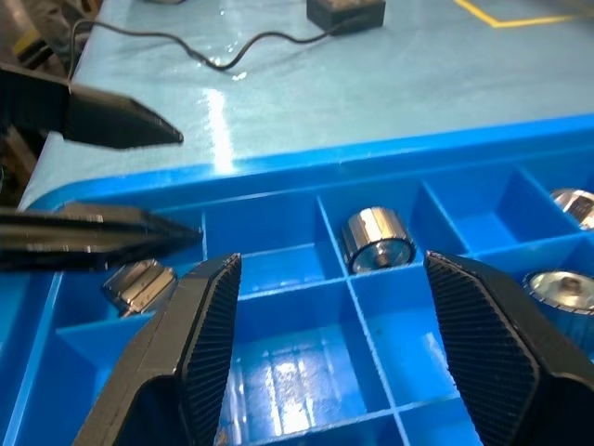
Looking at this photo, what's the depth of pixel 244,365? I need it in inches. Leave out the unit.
6.5
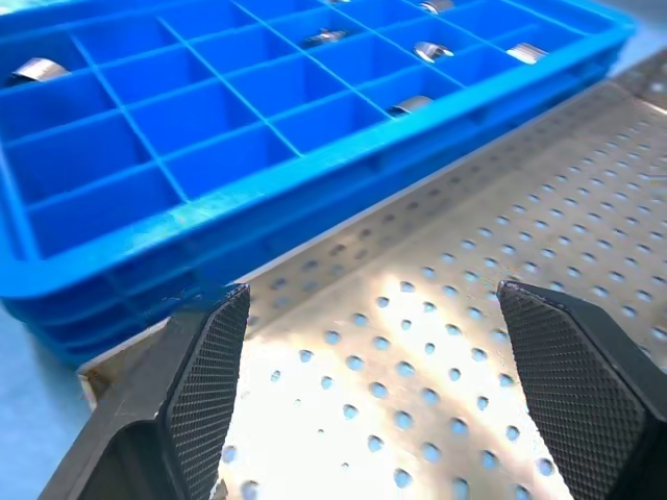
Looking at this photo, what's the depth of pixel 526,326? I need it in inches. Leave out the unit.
3.6
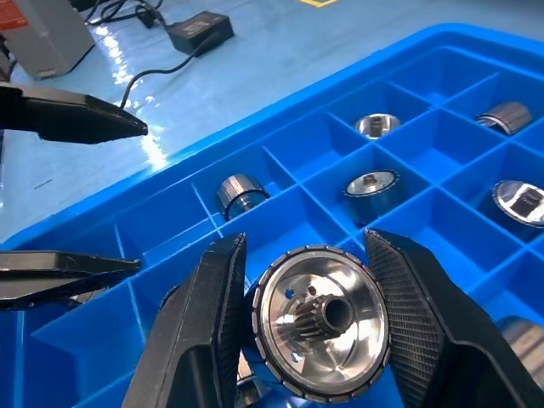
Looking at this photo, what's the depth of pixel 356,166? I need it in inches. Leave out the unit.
8.6
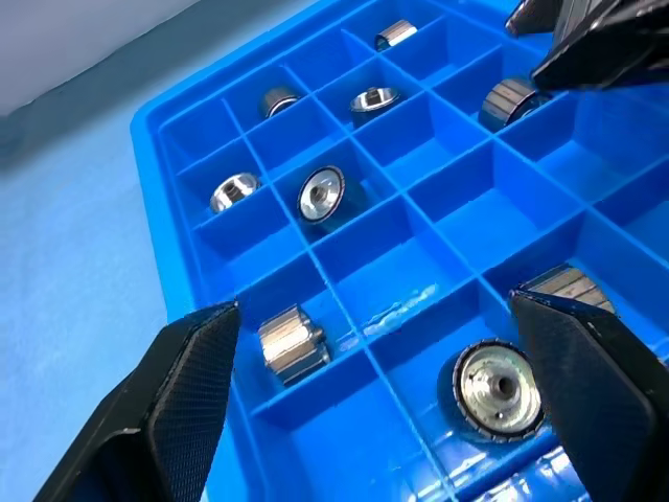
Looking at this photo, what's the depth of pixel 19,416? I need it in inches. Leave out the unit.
9.9
